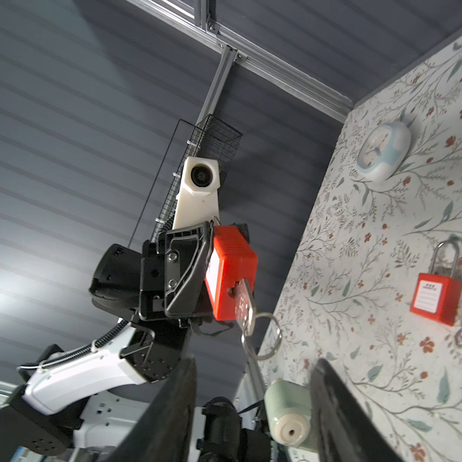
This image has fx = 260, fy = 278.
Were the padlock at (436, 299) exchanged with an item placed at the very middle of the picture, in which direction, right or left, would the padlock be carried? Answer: left
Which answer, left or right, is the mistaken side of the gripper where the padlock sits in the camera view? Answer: left
